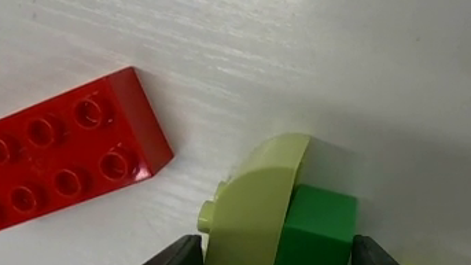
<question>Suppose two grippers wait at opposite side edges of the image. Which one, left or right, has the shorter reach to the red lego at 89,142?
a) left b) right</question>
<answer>a</answer>
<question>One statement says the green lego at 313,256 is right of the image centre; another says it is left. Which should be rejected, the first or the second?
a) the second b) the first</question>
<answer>a</answer>
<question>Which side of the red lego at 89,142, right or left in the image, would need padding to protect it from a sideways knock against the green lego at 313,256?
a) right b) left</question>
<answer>a</answer>
